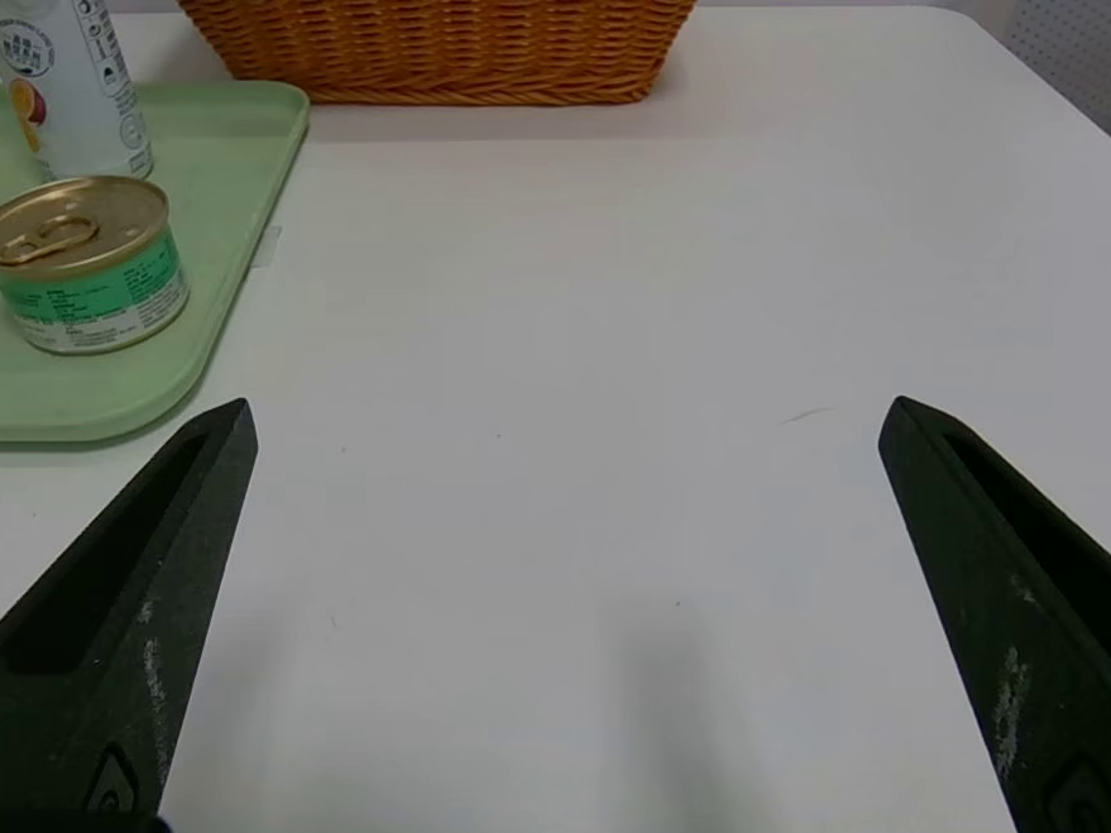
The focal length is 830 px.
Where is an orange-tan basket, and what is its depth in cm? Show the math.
Pixel: (367, 52)
Endpoints: (219, 52), (666, 52)
Apparent size = 666 - 219 = 447 px
Actual size ≈ 23.0 cm
Distance = focal length × actual size / apparent size = 830 × 23.0 / 447 = 42.7 cm
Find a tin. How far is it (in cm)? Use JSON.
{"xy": [75, 250], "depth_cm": 26.8}
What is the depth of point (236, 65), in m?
0.434
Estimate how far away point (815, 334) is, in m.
0.291
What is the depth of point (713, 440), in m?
0.253
